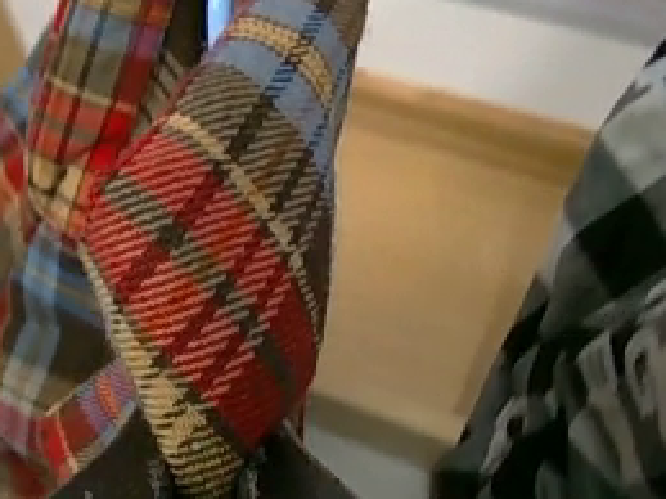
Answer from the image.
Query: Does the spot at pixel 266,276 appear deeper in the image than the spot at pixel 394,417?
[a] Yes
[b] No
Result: [b] No
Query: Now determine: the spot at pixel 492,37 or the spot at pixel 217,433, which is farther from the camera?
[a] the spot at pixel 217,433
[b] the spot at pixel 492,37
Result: [b] the spot at pixel 492,37
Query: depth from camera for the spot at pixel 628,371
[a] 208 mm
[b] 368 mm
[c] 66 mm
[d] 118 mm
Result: [b] 368 mm
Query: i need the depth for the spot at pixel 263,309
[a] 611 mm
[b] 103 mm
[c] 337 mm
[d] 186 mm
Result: [b] 103 mm
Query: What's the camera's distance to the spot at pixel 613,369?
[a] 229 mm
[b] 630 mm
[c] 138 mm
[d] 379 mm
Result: [d] 379 mm
